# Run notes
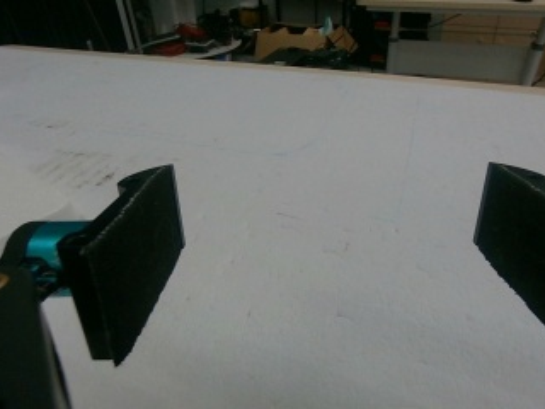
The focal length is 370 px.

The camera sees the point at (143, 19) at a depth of two hundred forty-six centimetres.
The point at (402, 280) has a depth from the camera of seventeen centimetres.
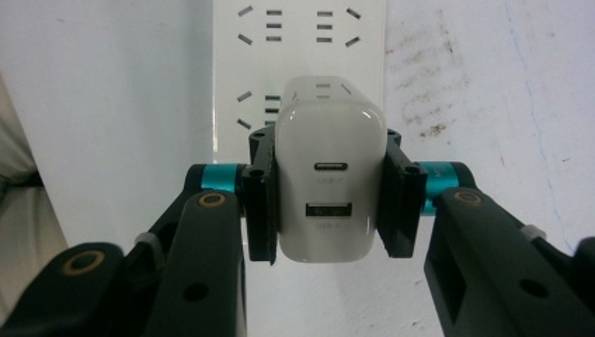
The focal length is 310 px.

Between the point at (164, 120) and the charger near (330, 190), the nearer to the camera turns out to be the charger near (330, 190).
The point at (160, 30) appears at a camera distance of eighteen centimetres.
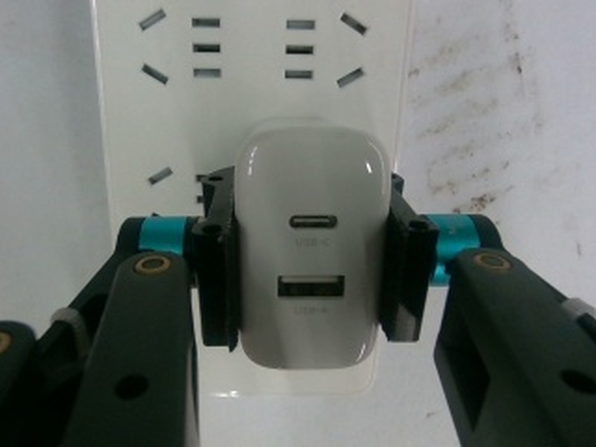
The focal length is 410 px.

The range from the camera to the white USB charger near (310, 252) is nine centimetres.
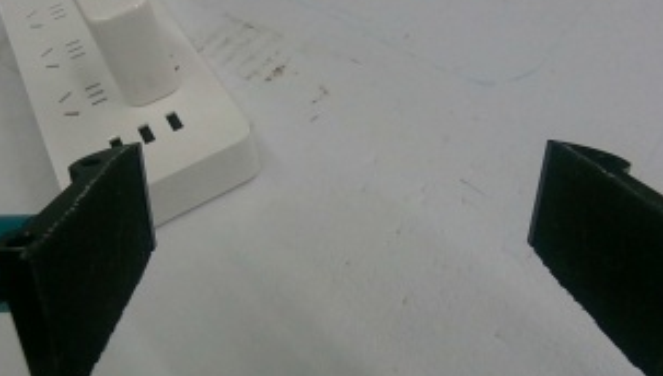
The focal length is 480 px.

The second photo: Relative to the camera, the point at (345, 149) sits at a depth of nine centimetres.
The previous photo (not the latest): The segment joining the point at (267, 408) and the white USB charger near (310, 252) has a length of twelve centimetres.
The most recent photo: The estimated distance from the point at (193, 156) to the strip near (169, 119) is three centimetres.
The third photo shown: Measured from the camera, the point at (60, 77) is thirteen centimetres away.
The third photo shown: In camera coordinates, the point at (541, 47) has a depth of fourteen centimetres.
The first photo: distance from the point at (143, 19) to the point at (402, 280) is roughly two hundred seventy-five centimetres
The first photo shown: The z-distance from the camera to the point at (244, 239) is twenty centimetres.
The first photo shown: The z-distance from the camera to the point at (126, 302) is eight centimetres.
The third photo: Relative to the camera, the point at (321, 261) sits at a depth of nine centimetres.
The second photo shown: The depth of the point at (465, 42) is eighteen centimetres.
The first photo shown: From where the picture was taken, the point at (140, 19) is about two hundred forty-three centimetres away.
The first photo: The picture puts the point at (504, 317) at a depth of fifteen centimetres.
